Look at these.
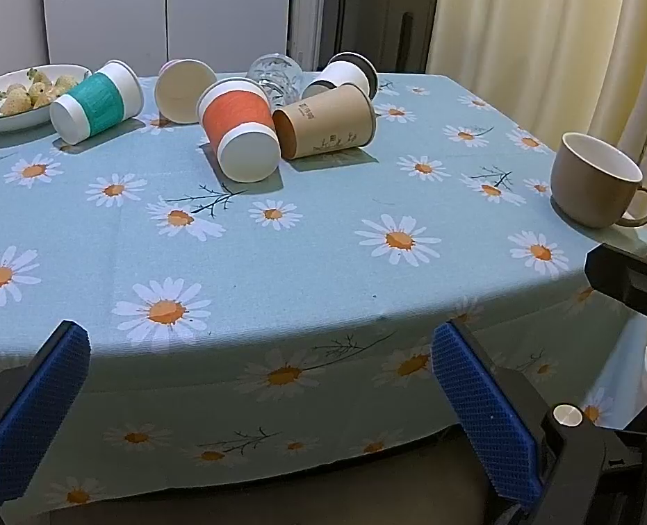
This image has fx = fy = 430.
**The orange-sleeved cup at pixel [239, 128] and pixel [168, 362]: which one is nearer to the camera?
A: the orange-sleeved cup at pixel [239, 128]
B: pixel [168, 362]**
B: pixel [168, 362]

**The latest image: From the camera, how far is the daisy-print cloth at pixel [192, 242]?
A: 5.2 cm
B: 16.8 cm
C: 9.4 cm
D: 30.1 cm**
D: 30.1 cm

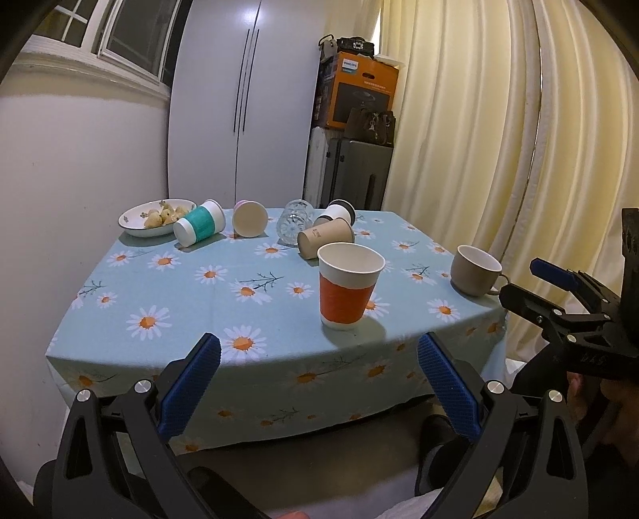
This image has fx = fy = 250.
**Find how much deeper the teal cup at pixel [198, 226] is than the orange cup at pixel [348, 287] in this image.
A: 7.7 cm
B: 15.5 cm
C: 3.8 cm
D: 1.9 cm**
B: 15.5 cm

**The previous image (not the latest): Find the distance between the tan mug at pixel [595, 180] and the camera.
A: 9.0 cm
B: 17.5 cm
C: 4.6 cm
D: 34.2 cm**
D: 34.2 cm

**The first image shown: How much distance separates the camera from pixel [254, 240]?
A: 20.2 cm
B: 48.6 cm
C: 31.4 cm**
C: 31.4 cm

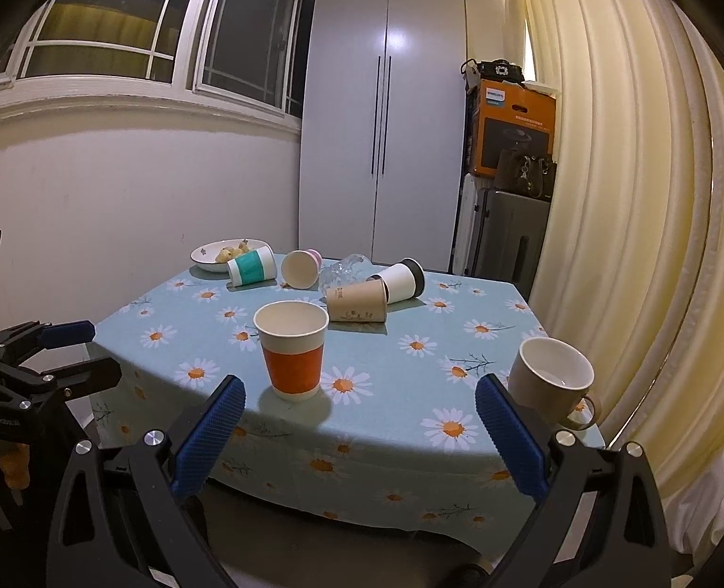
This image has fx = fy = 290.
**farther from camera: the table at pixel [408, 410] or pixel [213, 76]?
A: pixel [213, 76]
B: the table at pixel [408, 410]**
A: pixel [213, 76]

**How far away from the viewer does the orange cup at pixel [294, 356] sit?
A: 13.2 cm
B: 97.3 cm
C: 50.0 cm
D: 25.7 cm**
D: 25.7 cm

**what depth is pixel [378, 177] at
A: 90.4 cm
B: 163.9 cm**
B: 163.9 cm

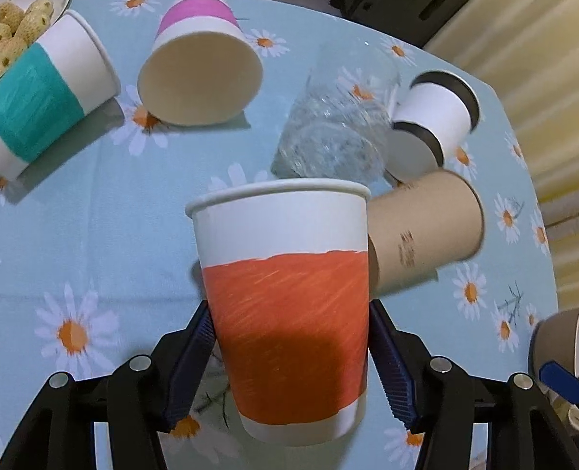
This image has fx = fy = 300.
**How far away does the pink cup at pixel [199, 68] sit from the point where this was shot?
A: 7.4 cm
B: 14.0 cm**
B: 14.0 cm

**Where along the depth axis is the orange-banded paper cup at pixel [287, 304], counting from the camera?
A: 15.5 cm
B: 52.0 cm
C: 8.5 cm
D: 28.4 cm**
C: 8.5 cm

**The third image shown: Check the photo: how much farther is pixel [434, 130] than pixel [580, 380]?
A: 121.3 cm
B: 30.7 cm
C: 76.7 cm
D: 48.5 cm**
A: 121.3 cm

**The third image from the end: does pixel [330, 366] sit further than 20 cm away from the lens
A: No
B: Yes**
B: Yes

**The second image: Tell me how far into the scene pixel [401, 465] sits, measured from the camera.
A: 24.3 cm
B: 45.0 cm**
B: 45.0 cm

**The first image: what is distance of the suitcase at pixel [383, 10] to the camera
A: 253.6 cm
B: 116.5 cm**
B: 116.5 cm

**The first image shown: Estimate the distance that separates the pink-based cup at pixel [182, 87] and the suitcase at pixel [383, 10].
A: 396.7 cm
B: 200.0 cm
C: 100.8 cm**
C: 100.8 cm

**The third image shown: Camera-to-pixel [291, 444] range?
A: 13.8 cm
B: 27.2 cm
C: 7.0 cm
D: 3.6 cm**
B: 27.2 cm

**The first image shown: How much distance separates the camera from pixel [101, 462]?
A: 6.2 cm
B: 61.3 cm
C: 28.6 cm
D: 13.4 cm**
C: 28.6 cm

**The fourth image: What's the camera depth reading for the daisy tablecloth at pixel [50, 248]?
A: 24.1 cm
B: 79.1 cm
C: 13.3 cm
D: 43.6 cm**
C: 13.3 cm

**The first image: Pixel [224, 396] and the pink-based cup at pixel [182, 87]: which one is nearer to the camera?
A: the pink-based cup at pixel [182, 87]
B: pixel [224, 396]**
B: pixel [224, 396]

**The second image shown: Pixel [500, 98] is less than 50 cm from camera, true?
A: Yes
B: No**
B: No

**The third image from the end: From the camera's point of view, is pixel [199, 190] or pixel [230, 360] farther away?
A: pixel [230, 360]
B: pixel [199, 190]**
B: pixel [199, 190]

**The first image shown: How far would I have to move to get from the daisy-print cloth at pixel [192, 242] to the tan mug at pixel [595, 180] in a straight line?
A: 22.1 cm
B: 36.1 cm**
B: 36.1 cm

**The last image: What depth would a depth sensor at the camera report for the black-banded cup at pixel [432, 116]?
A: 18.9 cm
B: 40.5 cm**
A: 18.9 cm

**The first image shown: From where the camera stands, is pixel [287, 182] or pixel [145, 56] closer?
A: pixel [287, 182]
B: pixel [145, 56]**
A: pixel [287, 182]

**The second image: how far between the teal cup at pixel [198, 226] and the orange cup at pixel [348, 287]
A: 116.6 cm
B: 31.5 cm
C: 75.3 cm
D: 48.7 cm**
B: 31.5 cm

